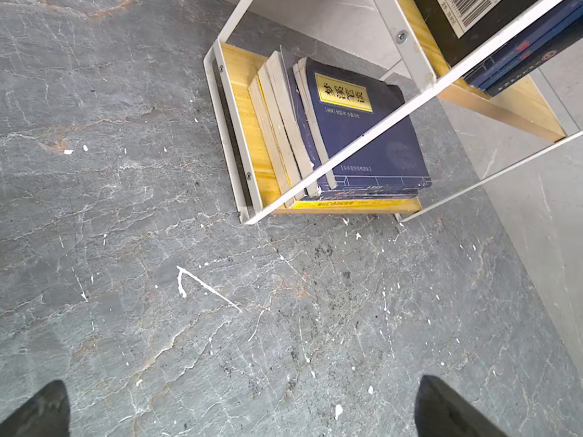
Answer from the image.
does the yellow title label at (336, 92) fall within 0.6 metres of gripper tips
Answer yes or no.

Yes

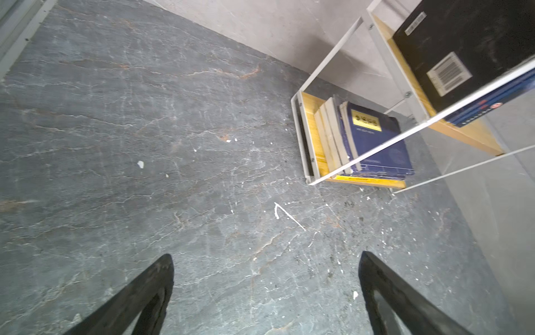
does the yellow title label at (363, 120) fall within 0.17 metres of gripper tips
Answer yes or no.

No

